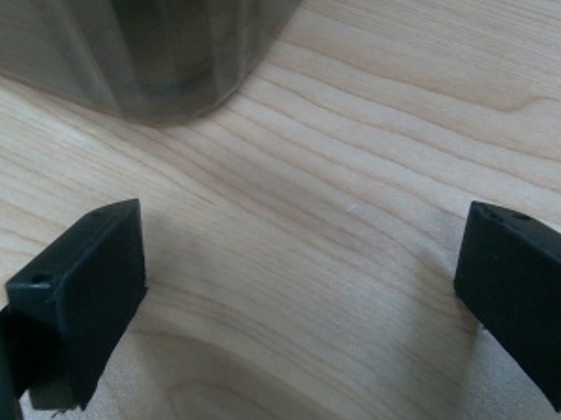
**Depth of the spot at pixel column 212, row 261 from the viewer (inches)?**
4.1

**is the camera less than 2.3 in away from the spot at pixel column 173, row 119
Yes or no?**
no

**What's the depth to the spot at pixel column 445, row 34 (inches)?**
5.8

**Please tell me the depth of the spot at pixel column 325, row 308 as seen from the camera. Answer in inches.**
3.9

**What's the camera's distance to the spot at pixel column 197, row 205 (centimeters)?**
11.1

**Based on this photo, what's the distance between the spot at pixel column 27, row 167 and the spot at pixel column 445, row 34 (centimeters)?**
14.5

